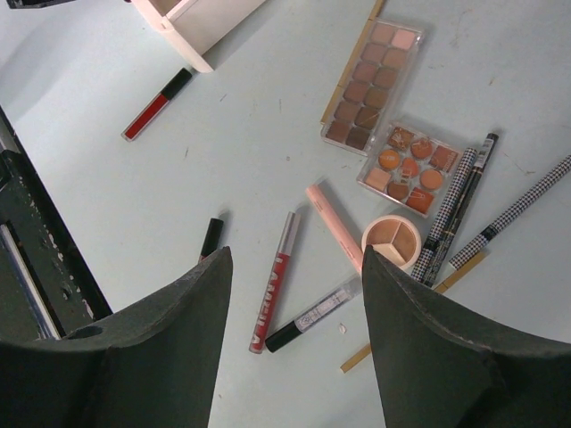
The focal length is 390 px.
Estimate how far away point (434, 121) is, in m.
0.35
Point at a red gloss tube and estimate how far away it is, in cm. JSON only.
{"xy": [292, 222], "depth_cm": 35.9}
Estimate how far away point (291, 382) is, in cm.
34.2
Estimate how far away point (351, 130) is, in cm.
36.1
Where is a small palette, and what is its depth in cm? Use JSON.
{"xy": [410, 165], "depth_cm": 34.1}
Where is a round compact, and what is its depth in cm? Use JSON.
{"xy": [392, 234], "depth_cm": 32.7}
